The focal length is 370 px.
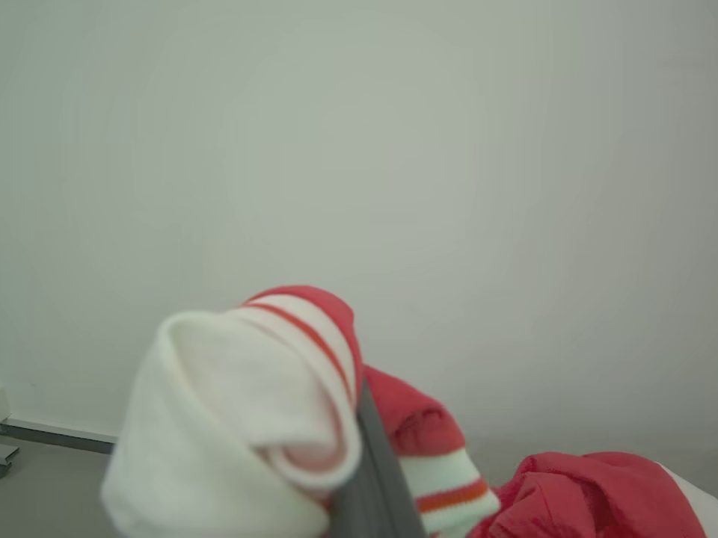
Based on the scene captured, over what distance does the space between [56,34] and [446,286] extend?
0.83m

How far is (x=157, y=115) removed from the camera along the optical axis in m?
0.64

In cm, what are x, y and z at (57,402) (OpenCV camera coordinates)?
(-75.3, 33.2, 80.6)

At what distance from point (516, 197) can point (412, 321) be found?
0.27m

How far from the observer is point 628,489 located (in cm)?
26.3

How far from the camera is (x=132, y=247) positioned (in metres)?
0.70

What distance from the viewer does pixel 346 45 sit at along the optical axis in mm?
591

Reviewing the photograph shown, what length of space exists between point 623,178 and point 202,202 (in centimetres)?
69.6

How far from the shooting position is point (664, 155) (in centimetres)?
58.5

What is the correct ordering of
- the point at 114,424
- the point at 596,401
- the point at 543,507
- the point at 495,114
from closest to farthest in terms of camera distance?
the point at 543,507 < the point at 495,114 < the point at 596,401 < the point at 114,424

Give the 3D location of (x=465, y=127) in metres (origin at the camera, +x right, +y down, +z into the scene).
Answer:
(0.163, -0.219, 0.604)

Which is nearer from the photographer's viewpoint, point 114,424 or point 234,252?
point 234,252

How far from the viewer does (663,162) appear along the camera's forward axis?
587 millimetres

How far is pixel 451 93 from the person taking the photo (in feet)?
1.95

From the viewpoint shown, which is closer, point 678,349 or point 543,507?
point 543,507

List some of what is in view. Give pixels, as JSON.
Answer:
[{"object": "fabric", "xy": [262, 404]}]

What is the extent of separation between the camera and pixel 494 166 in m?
0.61

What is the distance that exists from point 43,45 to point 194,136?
0.34 m
